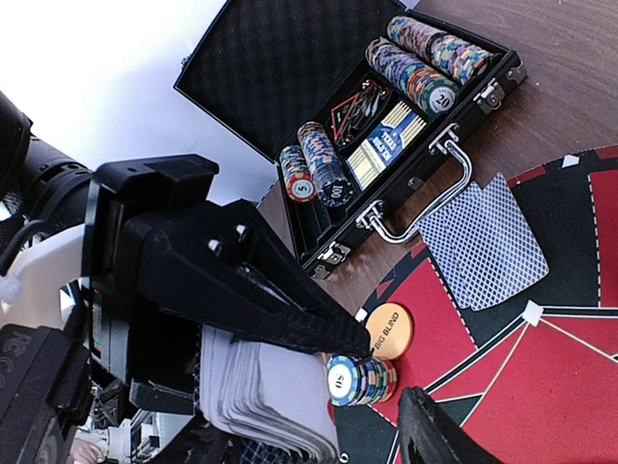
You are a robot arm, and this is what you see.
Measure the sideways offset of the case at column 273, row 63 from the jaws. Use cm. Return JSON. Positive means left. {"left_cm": 5.8}
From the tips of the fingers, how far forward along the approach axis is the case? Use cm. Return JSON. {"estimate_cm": 41.7}
